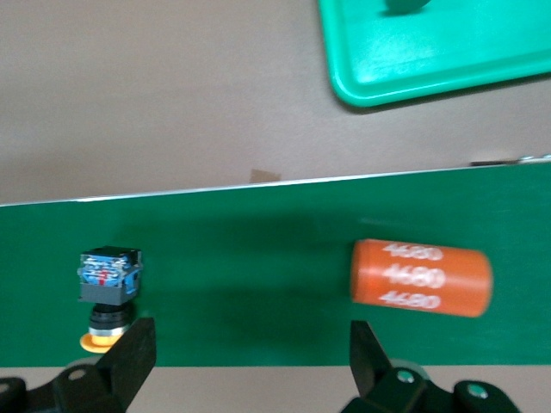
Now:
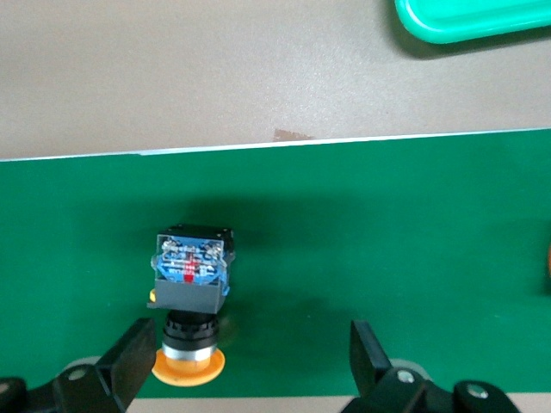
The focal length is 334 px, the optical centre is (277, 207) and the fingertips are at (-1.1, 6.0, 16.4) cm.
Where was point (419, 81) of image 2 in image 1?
[358, 130]
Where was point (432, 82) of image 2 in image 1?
[368, 131]
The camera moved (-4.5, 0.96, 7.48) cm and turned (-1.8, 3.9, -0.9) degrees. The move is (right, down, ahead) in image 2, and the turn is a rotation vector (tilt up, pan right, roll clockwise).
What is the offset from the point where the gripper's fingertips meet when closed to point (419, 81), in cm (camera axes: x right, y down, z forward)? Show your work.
In image 1: (358, 130)
Lens distortion: small
Without the rotation = (358, 130) rotated by (1.8, -3.9, 0.9) degrees = (336, 121)
Disparity in x = 336 - 419 = -83 px
Pixels from centre = 336 - 277 = 59 px
Depth = (focal length × move right - pixels from centre × move ahead) / disparity = (334 × (-4.5) - 59 × 7.48) / (-83) = (-1503 - 441.32) / (-83) = -1944.32 / (-83) = 23.4 cm
Right of the camera ≈ 10.0 cm
Down from the camera ≈ -9.0 cm
Offset = (right, down, depth) - fingertips = (10.0, -9.0, 23.4) - (-1.1, 6.0, 16.4) = (11.1, -15.0, 7.0) cm
Would closing now pinch that exact spot? no
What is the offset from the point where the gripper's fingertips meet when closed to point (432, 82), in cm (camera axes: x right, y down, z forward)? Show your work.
In image 1: (368, 131)
Lens distortion: small
Without the rotation = (368, 131) rotated by (1.8, -3.9, 0.9) degrees = (346, 122)
Disparity in x = 346 - 432 = -86 px
Pixels from centre = 346 - 277 = 69 px
Depth = (focal length × move right - pixels from centre × move ahead) / disparity = (334 × (-4.5) - 69 × 7.48) / (-86) = (-1503 - 516.12) / (-86) = -2019.12 / (-86) = 23.5 cm
Right of the camera = (x - centre x) × depth / focal length = (432 - 277) × 23.5 / 334 = 10.9 cm
Down from the camera = (y - centre y) × depth / focal length = (82 - 207) × 23.5 / 334 = -8.8 cm
Offset = (right, down, depth) - fingertips = (10.9, -8.8, 23.5) - (-1.1, 6.0, 16.4) = (12.0, -14.8, 7.1) cm
Would closing now pinch that exact spot? no
